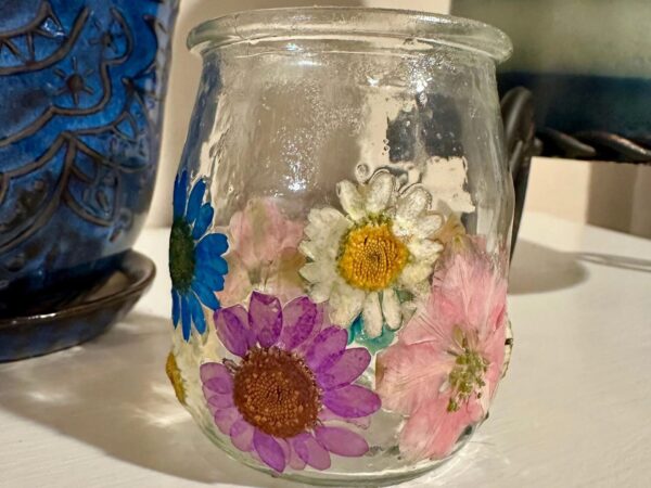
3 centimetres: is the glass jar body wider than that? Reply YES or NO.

YES

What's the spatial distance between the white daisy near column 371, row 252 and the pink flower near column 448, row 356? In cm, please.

My estimate is 2.5 centimetres.

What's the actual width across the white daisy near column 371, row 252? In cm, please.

It's about 2.8 centimetres across.

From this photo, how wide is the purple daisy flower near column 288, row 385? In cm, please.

3.3 centimetres or so.

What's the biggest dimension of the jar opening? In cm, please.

About 5.7 centimetres, I think.

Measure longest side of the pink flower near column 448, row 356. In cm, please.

I make the pink flower near column 448, row 356 about 4.1 centimetres.

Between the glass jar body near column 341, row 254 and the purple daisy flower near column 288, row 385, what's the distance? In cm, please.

roughly 2.6 centimetres

